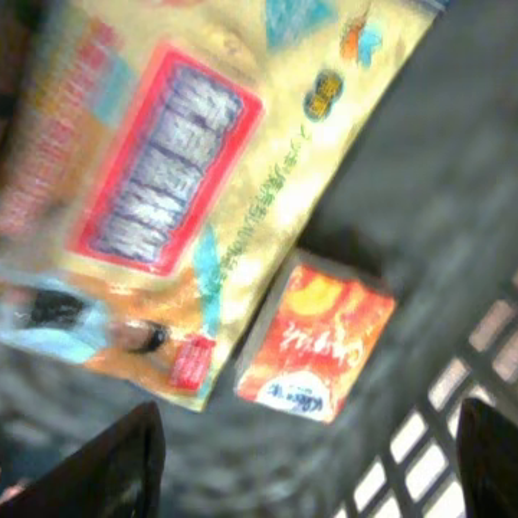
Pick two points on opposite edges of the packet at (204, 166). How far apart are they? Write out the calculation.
Real size ≈ 11.9 cm
Endpoints: (29, 80), (306, 217)
Apparent size = √((306 - 29)² + (217 - 80)²) = 309 px
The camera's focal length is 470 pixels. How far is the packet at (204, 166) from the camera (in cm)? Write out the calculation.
Depth = focal length × real size / apparent size = 470 × 11.9 / 309 = 18.1 cm
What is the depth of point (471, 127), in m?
0.217
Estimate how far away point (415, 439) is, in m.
0.241
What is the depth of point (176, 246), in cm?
19.7
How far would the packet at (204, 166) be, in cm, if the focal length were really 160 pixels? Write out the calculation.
Depth = focal length × real size / apparent size = 160 × 11.9 / 309 = 6.2 cm
